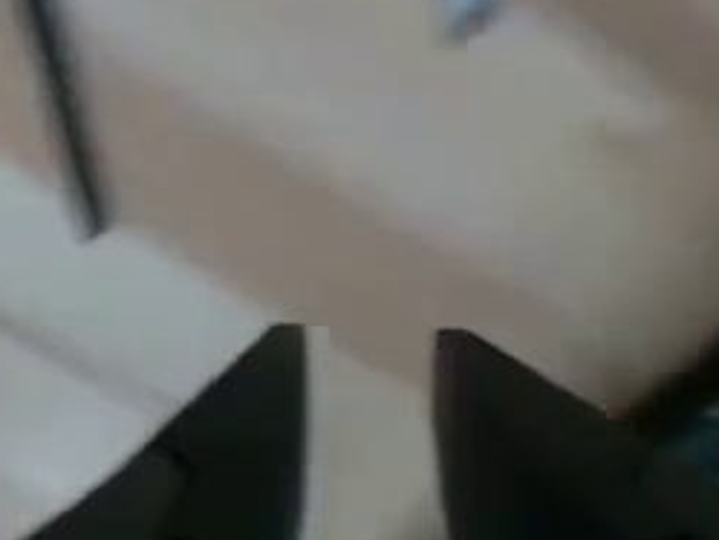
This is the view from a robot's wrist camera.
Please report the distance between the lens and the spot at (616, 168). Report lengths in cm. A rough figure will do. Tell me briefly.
The camera is 20 cm from the spot at (616, 168).
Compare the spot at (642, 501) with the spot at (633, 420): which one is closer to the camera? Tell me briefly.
the spot at (642, 501)
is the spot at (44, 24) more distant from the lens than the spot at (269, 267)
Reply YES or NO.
NO
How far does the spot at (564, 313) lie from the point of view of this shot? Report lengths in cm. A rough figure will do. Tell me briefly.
Approximately 23 cm.
